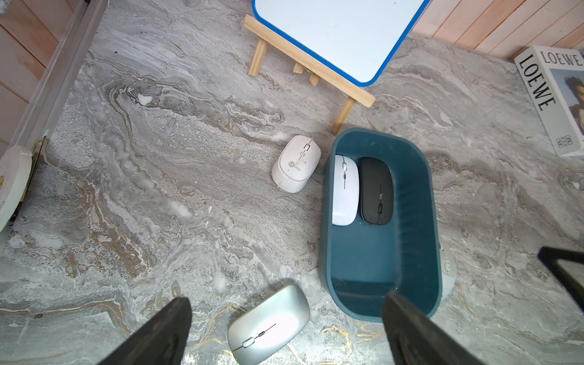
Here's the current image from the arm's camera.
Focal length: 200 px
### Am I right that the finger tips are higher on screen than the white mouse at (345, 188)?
Nope.

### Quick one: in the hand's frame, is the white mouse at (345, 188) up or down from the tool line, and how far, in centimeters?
You'd move 5.6 cm down.

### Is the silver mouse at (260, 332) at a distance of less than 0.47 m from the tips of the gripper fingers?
Yep.

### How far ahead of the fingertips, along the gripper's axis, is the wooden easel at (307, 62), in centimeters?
It's 27.7 cm.

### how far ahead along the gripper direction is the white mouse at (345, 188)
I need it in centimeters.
Still 21.3 cm.

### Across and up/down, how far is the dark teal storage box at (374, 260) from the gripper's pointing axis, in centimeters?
Move 13.5 cm right and 15.5 cm down.

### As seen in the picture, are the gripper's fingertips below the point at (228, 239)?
Yep.

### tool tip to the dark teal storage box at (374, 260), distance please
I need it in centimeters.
Around 26.9 cm, I'd say.

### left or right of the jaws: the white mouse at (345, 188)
Going by the photo, right.

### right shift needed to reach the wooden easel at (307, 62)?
Yep.

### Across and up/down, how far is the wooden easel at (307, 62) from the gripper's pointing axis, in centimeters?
You'd move 2.8 cm right and 10.2 cm up.

